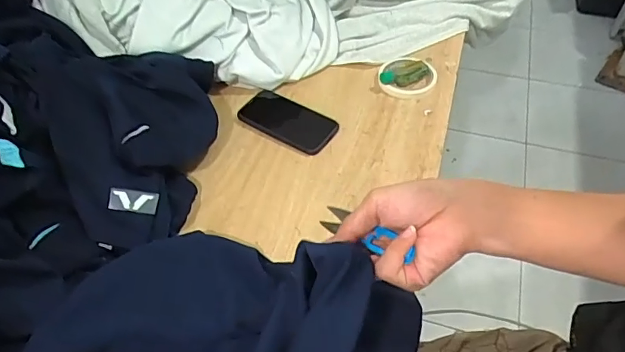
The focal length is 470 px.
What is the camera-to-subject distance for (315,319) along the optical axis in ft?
1.18

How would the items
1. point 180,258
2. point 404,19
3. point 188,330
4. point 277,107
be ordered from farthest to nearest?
point 404,19 > point 277,107 > point 180,258 > point 188,330

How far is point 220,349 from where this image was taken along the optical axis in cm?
46.0

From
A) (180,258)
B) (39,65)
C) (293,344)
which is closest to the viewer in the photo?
(293,344)

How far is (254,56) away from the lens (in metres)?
0.77

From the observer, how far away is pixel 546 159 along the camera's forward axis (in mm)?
1825

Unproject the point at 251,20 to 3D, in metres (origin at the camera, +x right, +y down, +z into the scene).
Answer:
(-0.101, -0.256, 0.775)

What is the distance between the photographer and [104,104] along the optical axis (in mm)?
609

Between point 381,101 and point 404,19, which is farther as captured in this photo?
point 404,19

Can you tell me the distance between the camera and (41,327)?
467 mm

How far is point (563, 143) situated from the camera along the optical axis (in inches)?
72.34

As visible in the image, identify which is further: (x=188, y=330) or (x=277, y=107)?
(x=277, y=107)

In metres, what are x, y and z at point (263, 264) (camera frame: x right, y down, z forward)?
(-0.059, 0.105, 0.563)

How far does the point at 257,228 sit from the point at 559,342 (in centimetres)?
37.7

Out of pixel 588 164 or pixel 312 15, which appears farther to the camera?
pixel 588 164

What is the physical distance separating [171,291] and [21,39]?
0.45 m

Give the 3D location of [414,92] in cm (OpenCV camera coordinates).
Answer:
(16.9, -13.7, 77.6)

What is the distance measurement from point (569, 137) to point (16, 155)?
1.90 metres

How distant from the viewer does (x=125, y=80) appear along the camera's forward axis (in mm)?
646

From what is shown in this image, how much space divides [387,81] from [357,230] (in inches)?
16.47

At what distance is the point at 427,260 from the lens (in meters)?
0.38

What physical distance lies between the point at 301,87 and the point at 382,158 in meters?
0.21

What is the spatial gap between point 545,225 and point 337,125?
40.9 cm
